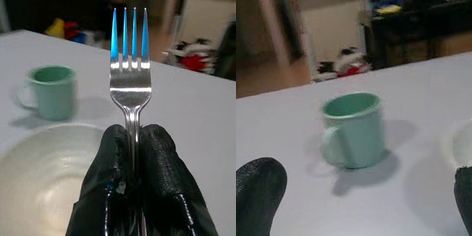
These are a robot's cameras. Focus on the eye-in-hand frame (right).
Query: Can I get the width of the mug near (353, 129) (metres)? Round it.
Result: 0.08 m.
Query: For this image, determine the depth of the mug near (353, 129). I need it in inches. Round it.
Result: 13 in.
